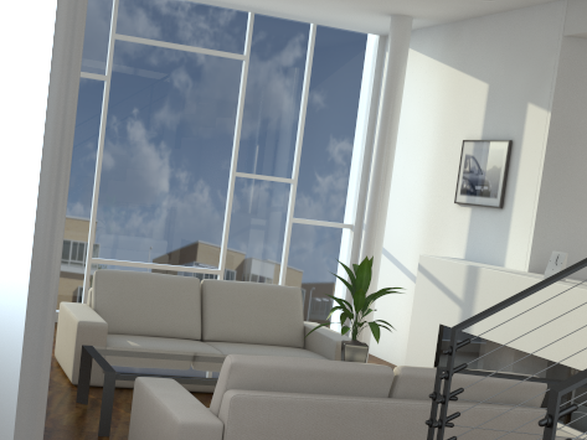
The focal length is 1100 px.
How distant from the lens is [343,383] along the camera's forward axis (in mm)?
3873

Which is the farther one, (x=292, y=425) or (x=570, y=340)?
(x=570, y=340)

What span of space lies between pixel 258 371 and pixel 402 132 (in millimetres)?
4617

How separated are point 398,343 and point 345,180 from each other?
149cm

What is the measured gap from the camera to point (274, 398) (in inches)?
146

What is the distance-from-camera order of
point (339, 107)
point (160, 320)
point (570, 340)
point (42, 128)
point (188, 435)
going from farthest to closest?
1. point (339, 107)
2. point (160, 320)
3. point (570, 340)
4. point (188, 435)
5. point (42, 128)

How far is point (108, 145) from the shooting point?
7966 millimetres

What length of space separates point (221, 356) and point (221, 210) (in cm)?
295

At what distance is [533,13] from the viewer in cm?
667

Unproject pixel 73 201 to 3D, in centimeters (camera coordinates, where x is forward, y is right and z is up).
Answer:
(791, -158, 13)

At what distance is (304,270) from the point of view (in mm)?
8560

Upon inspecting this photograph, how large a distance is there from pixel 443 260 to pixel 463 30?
170 centimetres

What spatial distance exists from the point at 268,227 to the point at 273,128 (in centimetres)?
75

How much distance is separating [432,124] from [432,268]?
1313 mm

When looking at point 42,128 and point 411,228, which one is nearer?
point 42,128

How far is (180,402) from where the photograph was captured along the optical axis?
3900mm

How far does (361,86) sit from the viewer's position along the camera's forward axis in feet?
28.3

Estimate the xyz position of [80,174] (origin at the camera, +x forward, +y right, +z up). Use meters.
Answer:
(7.91, -1.53, 0.33)

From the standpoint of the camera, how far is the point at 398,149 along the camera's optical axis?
8.16 m

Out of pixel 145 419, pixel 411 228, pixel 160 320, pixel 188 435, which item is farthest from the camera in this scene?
pixel 411 228

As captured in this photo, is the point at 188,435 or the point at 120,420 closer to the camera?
the point at 188,435

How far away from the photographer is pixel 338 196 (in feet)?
28.3

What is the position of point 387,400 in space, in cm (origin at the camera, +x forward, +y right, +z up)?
(387, 33, -64)
